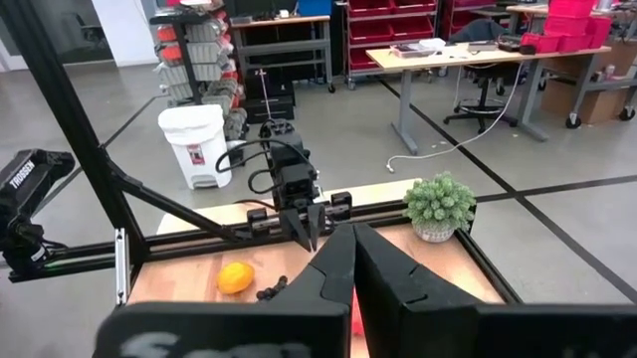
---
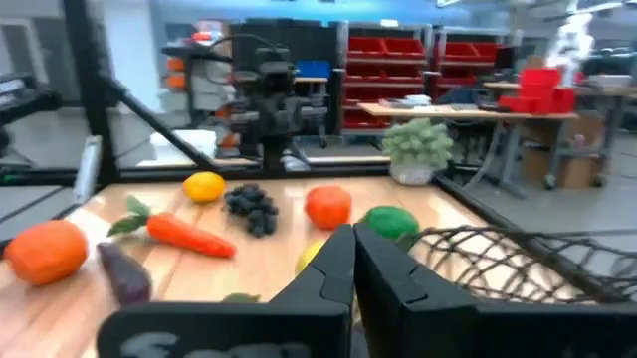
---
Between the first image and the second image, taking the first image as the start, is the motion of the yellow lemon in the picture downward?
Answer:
No.
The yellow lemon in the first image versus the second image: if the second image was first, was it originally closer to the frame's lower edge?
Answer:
No.
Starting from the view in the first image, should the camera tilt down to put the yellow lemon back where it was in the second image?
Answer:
Yes.
